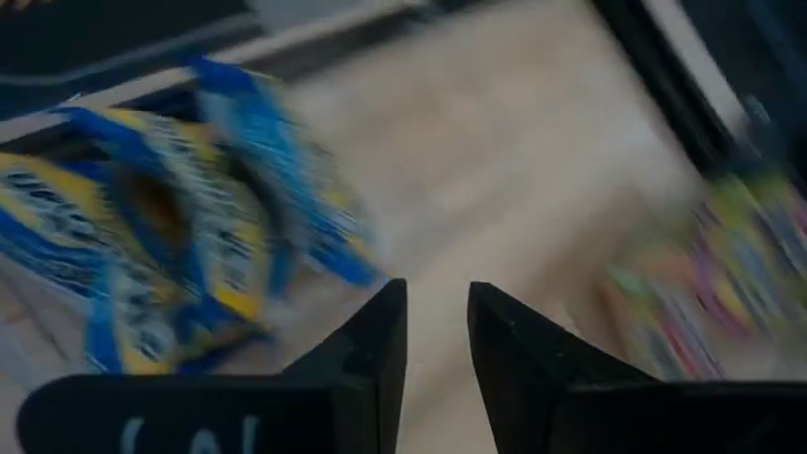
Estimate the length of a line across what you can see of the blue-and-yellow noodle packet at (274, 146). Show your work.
Real span ≈ 12.3 cm
Endpoints: (214, 62), (372, 281)
Span in pixels = √((372 - 214)² + (281 - 62)²) = 270 px
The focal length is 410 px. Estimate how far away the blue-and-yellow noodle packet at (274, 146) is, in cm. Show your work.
Depth = focal length × real span / span in pixels = 410 × 12.3 / 270 = 18.7 cm
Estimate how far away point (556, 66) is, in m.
0.42
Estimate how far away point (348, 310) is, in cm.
27.3
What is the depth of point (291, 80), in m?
0.29
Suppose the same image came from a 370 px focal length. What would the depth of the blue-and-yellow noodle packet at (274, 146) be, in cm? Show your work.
Depth = focal length × real span / span in pixels = 370 × 12.3 / 270 = 16.9 cm
